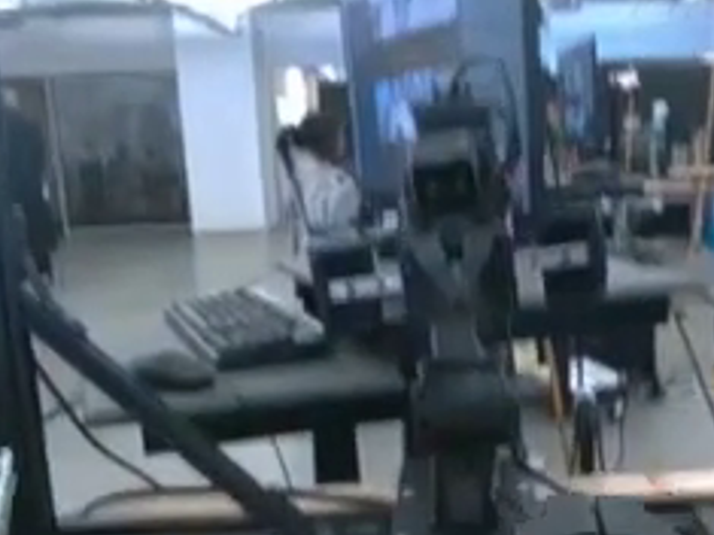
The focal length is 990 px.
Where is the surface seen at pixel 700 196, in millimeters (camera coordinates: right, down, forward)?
(1774, -374, 4998)

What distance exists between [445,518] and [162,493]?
29.5 cm

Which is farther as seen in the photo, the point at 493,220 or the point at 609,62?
the point at 609,62

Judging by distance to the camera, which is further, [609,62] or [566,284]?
[609,62]

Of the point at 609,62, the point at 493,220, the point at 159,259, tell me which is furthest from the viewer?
the point at 609,62

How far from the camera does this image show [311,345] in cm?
122.9

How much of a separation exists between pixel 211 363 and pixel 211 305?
1.029 feet

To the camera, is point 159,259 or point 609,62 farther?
point 609,62

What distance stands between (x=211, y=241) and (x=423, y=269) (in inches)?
167.42

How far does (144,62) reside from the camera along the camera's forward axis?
4.879 metres

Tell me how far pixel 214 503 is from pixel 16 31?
14.348 ft

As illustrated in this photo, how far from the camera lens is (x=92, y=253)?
181.56 inches

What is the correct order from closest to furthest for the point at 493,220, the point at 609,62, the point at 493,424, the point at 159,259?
the point at 493,220 → the point at 493,424 → the point at 159,259 → the point at 609,62

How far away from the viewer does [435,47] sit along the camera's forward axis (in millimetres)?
1224

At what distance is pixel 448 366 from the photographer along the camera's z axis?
2.594 feet

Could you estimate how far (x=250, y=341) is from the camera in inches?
48.14

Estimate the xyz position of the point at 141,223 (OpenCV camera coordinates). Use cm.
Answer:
(-100.9, -19.7, 498.9)

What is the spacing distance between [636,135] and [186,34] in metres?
2.221

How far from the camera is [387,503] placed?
2.888 feet

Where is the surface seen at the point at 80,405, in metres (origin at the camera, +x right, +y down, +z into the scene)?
(-0.237, 0.122, 0.898)

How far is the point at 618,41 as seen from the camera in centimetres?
492.6

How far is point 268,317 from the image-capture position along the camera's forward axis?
1.351 metres

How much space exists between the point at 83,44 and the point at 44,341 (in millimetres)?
4324
